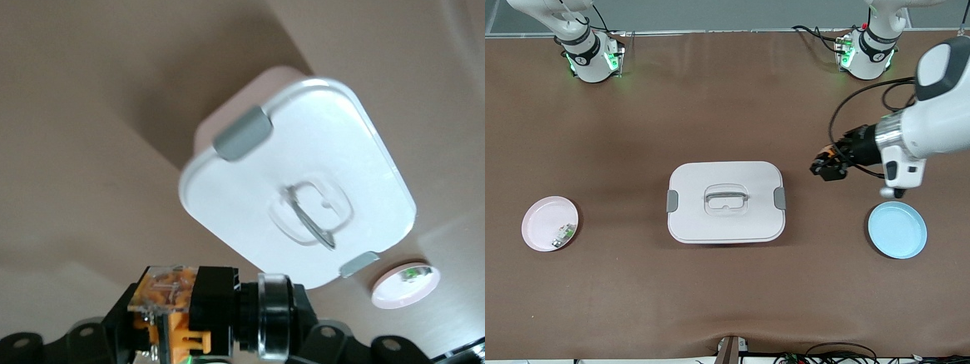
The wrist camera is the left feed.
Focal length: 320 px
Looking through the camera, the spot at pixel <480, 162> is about 65.2 cm away.
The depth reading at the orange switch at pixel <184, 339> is 12.1 cm.
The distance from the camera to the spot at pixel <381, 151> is 39.1 cm.
